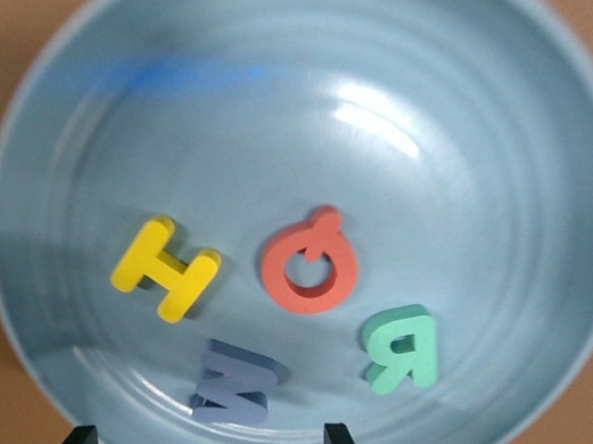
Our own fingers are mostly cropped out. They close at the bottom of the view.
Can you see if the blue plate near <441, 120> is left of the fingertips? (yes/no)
no
